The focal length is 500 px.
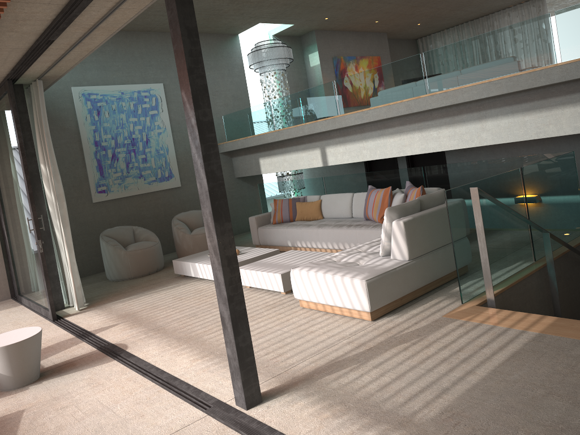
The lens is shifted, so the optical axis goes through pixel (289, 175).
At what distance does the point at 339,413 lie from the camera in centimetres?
284

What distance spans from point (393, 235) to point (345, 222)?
260 cm

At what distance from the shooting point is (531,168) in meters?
5.21

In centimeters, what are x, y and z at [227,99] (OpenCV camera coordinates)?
(-133, -162, 1075)

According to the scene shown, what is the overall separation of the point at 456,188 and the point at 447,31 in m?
11.3

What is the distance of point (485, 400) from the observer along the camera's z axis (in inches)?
107

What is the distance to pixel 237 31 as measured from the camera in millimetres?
10785

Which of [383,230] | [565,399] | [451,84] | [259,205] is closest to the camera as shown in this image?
[565,399]

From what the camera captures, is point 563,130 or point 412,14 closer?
point 563,130

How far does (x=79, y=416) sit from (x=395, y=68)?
18.4 ft

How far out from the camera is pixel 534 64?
5.59 meters

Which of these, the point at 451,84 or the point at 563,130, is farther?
the point at 451,84

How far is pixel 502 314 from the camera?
12.8ft

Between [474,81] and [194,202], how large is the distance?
19.6 feet

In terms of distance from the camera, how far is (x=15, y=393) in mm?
3983

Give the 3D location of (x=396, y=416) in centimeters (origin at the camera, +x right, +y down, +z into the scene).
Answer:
(58, 131, 271)

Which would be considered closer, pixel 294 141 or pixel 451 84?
pixel 451 84

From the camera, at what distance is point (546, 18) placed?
17.8 feet

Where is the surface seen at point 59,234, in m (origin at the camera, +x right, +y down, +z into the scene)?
(-2.98, 0.77, 6.47)

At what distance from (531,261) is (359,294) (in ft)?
6.80

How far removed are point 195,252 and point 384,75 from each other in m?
4.20

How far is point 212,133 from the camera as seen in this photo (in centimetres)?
304

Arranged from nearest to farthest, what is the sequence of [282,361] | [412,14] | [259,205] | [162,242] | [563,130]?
[282,361] → [563,130] → [162,242] → [259,205] → [412,14]
